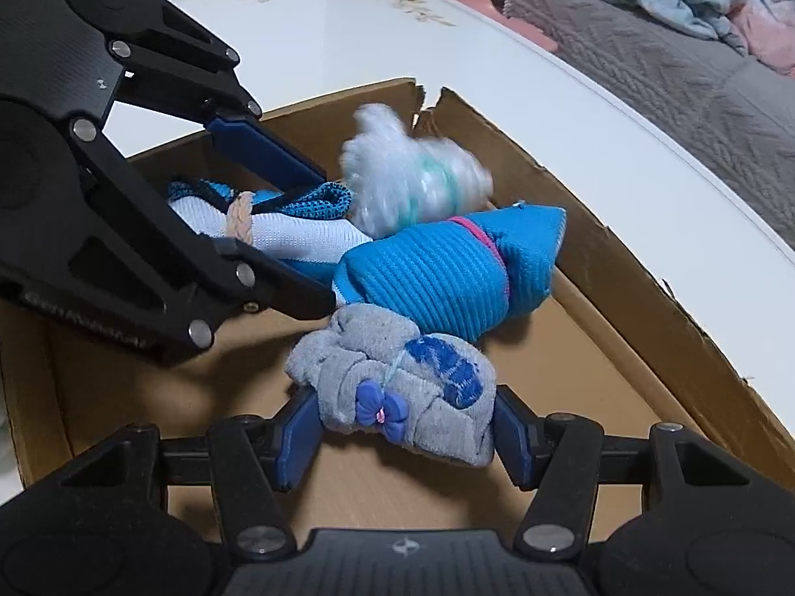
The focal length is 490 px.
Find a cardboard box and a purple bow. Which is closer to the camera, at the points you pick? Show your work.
Cardboard box: at (612, 351), depth ≈ 20.4 cm
Purple bow: at (380, 406), depth ≈ 13.5 cm
Comparison: 13.5 < 20.4
Answer: purple bow
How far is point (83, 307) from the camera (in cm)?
8.9
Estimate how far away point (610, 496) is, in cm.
16.2
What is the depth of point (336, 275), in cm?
17.9
